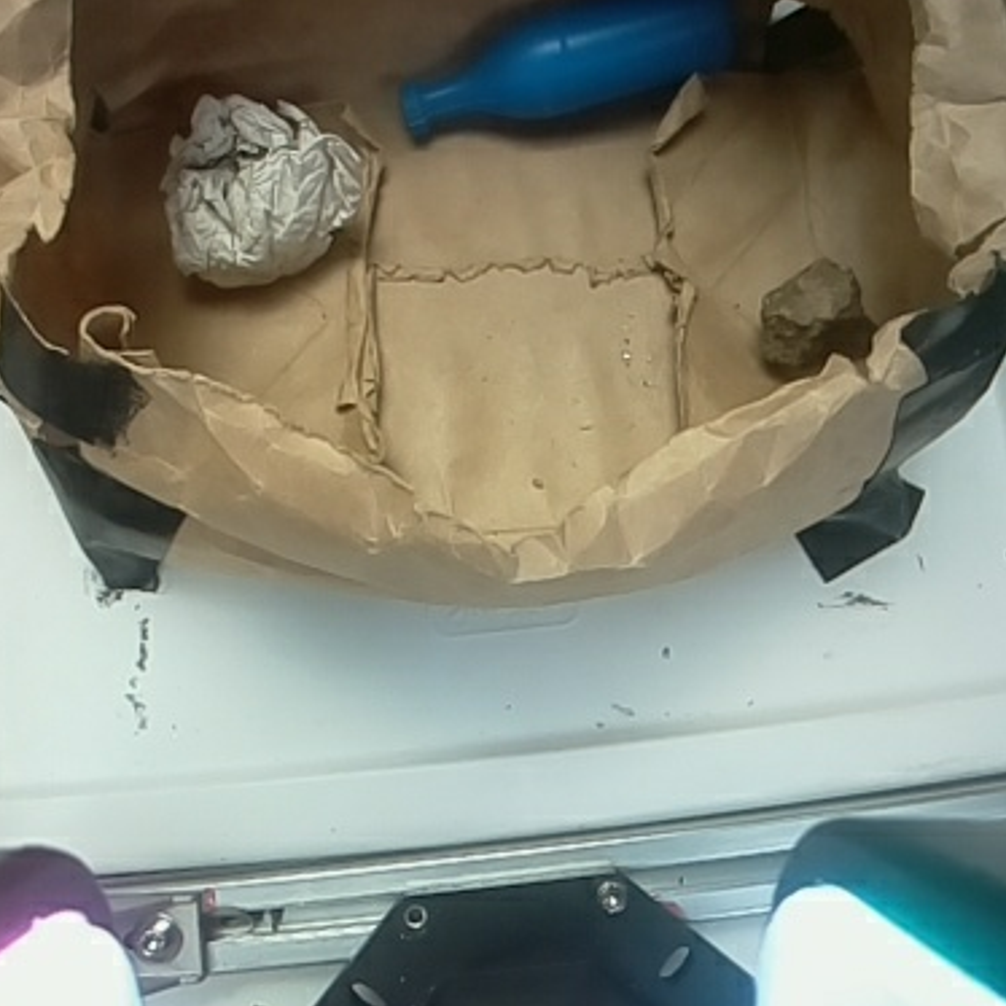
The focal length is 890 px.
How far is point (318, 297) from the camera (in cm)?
30.3
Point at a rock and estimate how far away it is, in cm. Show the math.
Location: (813, 313)
Edges: (759, 337), (862, 296)
Apparent span = sqrt((862 - 759)**2 + (337 - 296)**2) = 111 px
Physical span ~ 3.3 cm
Depth = focal length * physical span / apparent span = 890 * 3.3 / 111 = 26.5 cm
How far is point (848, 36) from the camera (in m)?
0.251
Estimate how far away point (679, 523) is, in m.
0.170
